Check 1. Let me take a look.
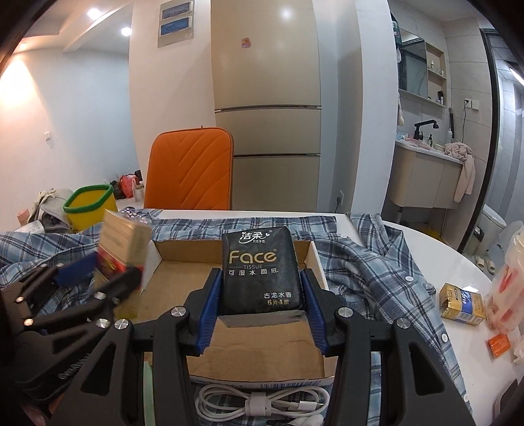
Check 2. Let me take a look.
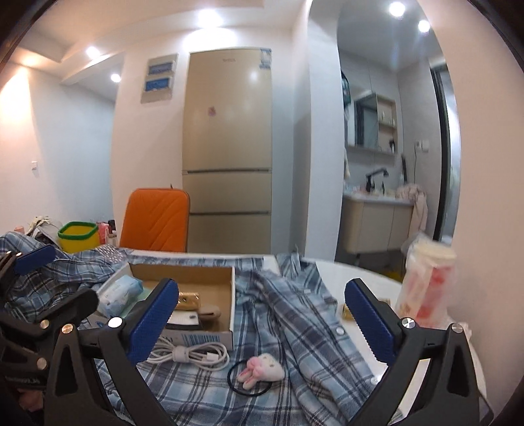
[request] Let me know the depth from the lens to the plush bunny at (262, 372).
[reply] 6.8 inches
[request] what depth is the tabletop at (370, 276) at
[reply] 16.9 inches
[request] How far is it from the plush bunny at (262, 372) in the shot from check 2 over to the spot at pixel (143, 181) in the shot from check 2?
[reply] 70.5 inches
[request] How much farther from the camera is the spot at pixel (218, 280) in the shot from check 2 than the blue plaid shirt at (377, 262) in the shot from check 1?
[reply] 6.2 inches
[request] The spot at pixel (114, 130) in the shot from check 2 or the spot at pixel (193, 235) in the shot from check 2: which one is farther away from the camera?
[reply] The spot at pixel (114, 130) in the shot from check 2
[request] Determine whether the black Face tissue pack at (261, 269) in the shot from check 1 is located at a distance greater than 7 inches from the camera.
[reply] No
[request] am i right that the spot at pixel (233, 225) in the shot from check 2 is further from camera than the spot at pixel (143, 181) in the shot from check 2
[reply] No
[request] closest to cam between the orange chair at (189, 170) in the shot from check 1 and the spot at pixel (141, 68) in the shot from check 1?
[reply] The orange chair at (189, 170) in the shot from check 1
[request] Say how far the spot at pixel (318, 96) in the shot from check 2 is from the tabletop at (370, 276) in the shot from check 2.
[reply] 45.4 inches
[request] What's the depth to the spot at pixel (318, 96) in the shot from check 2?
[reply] 42.9 inches
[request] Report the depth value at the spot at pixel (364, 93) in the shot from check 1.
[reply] 31.9 inches
